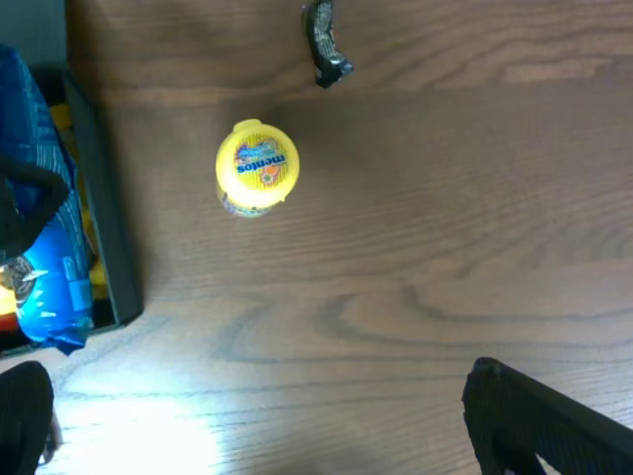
(1) Give the along-axis distance from the fingertip plane to the yellow-lidded tub seen at x=256, y=153.
(A) 135 millimetres
(B) 209 millimetres
(C) 324 millimetres
Solution: B
(2) Where is the yellow-lidded tub seen at x=256, y=153 vertically relative to where my hand is pointing, in the wrist camera image?
Solution: 2 millimetres up
